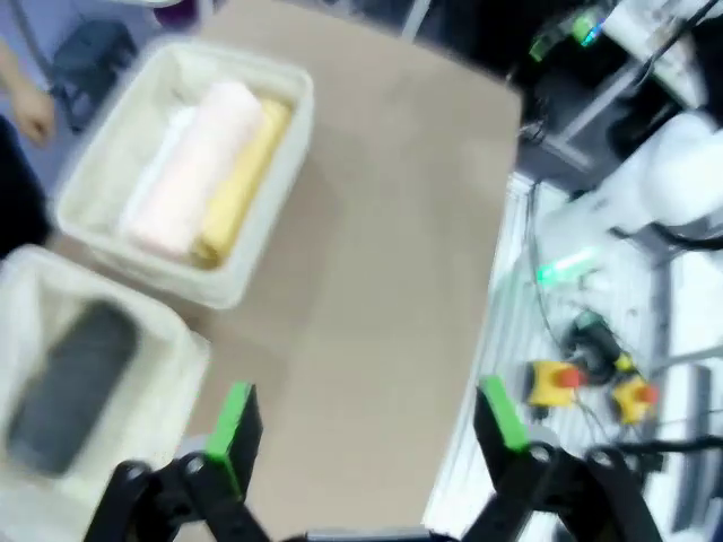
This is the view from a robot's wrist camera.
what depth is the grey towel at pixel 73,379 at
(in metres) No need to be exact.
0.34 metres
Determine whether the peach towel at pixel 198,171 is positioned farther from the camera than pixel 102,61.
no
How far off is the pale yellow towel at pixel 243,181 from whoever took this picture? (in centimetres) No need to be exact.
45 centimetres
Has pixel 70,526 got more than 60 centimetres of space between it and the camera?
no
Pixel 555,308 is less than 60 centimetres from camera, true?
no
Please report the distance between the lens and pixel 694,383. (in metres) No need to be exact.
0.76 metres
